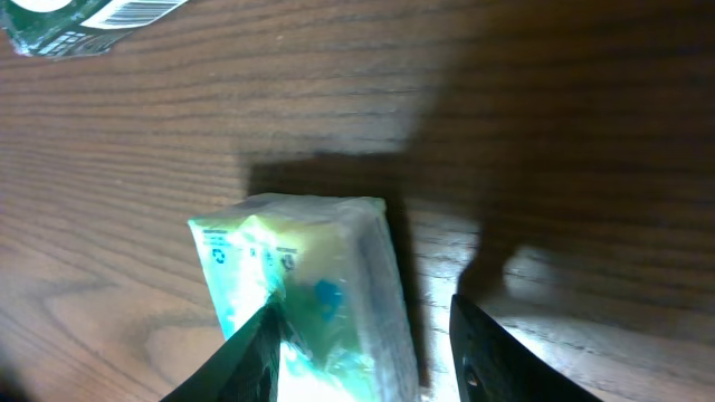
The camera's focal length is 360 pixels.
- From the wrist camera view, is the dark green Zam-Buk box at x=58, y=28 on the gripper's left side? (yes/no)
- Yes
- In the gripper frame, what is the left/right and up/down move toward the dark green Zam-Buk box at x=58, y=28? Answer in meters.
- 0.076 m to the left, then 0.073 m up.
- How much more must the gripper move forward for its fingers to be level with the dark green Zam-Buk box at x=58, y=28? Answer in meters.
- About 0.030 m.
